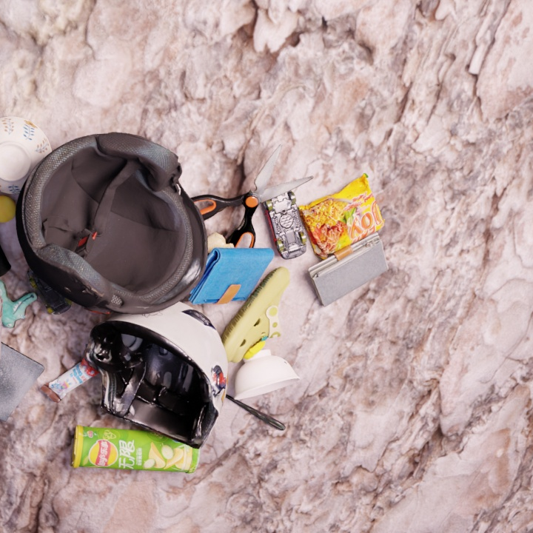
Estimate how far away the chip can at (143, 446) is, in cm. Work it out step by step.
Edges: (73, 446), (199, 452)
True span parallel to the image plane ≈ 21.9 cm
Span in pixels = sqrt((199 - 73)^2 + (452 - 446)^2) = 126 px
Focal length ≈ 680 px
Depth = focal length * true span / span in pixels = 680 * 21.9 / 126 = 118.2 cm
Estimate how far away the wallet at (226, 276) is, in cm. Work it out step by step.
Edges: (188, 300), (273, 251)
True span parallel to the image plane ≈ 15.5 cm
Span in pixels = sqrt((273 - 188)^2 + (300 - 251)^2) = 98 px
Depth = focal length * true span / span in pixels = 680 * 15.5 / 98 = 107.6 cm
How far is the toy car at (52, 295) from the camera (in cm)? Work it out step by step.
Edges: (27, 273), (70, 307)
True span parallel to the image plane ≈ 8.6 cm
Span in pixels = sqrt((70 - 27)^2 + (307 - 273)^2) = 55 px
Depth = focal length * true span / span in pixels = 680 * 8.6 / 55 = 106.3 cm
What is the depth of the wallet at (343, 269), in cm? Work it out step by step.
Edges: (314, 288), (383, 248)
True span parallel to the image plane ≈ 13.4 cm
Span in pixels = sqrt((383 - 314)^2 + (288 - 248)^2) = 80 px
Depth = focal length * true span / span in pixels = 680 * 13.4 / 80 = 113.9 cm
